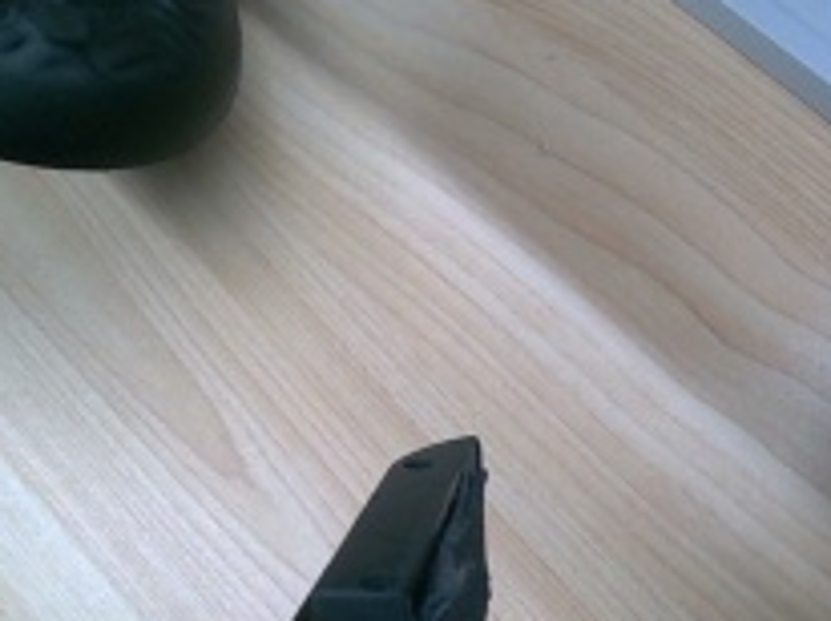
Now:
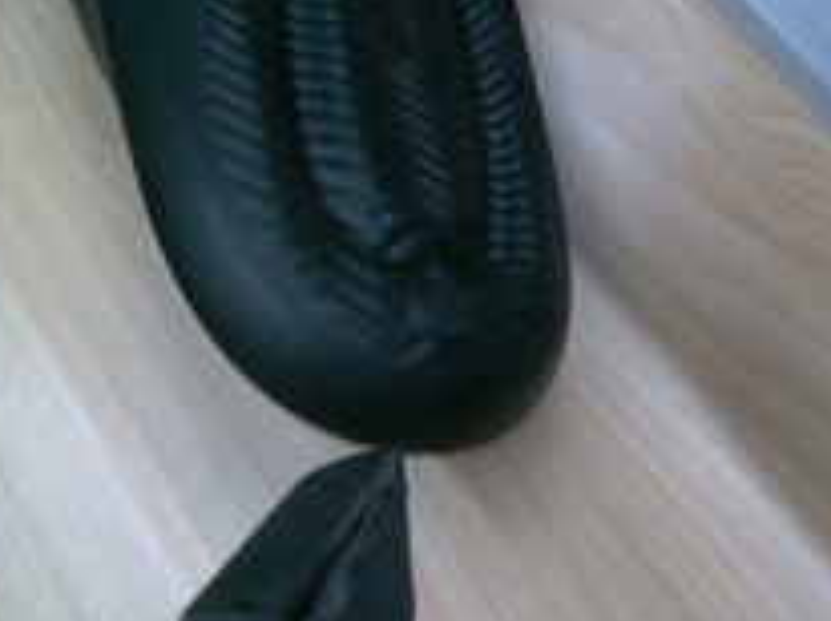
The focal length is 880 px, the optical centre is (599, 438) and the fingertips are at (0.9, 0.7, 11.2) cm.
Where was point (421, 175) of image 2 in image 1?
out of view
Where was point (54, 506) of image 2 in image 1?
out of view
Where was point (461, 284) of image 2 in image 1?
[82, 5]
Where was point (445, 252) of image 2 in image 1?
out of view
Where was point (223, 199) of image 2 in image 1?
out of view
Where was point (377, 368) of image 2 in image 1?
out of view
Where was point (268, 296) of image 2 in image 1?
out of view
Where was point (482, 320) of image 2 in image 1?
[100, 28]
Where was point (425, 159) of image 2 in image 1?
out of view
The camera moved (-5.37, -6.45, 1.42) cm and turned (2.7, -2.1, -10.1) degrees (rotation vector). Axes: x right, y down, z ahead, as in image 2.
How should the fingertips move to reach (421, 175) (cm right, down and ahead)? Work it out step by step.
Match in image 1: out of view, so can't triangulate
Estimated depth ≈ 16.8 cm
Right of the camera = (x - centre x) × depth / focal length = (421 - 599) × 16.8 / 880 = -3.4 cm
Down from the camera = (y - centre y) × depth / focal length = (175 - 438) × 16.8 / 880 = -5.0 cm
Offset = (right, down, depth) - fingertips = (-3.4, -5.0, 16.8) - (0.9, 0.7, 11.2) = (-4.3, -5.7, 5.6) cm
Would closing now pinch that exact spot? no
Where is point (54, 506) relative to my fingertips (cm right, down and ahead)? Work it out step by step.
Match in image 1: out of view, so can't triangulate
Estimated depth ≈ 21.1 cm
Right of the camera = (x - centre x) × depth / focal length = (54 - 599) × 21.1 / 880 = -13.1 cm
Down from the camera = (y - centre y) × depth / focal length = (506 - 438) × 21.1 / 880 = 1.6 cm
Offset = (right, down, depth) - fingertips = (-13.1, 1.6, 21.1) - (0.9, 0.7, 11.2) = (-14.0, 0.9, 9.9) cm
Would closing now pinch that exact spot? no
